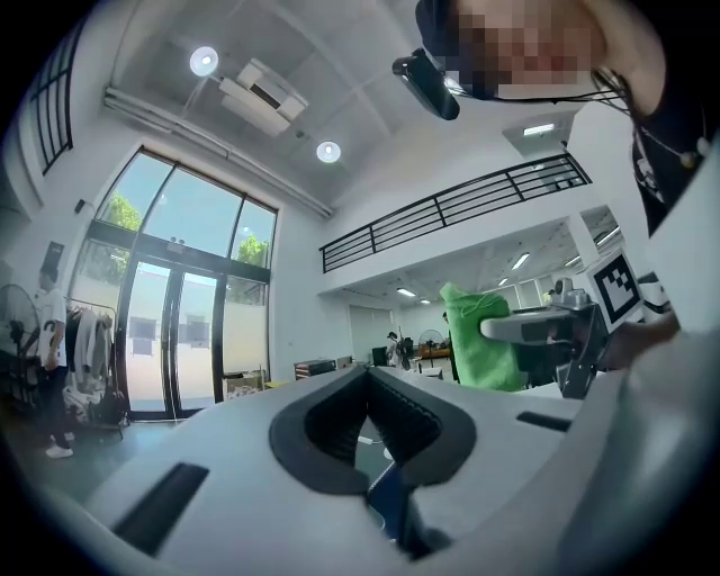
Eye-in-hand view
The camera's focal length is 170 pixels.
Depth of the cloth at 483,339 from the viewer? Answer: The scene depth at the cloth at 483,339 is 0.6 feet.
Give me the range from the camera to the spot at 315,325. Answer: Seen from the camera, the spot at 315,325 lies at a depth of 12.5 feet.
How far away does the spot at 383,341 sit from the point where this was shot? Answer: The distance from the camera to the spot at 383,341 is 20.7 feet.
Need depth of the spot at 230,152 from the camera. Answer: The distance between the lens and the spot at 230,152 is 7.6 feet.
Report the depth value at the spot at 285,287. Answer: The spot at 285,287 appears at a camera distance of 11.2 feet.
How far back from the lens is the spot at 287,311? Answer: Measured from the camera, the spot at 287,311 is 10.9 feet away.
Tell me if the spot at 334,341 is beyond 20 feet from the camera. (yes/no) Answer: no
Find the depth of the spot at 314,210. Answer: The estimated depth of the spot at 314,210 from the camera is 14.9 feet.
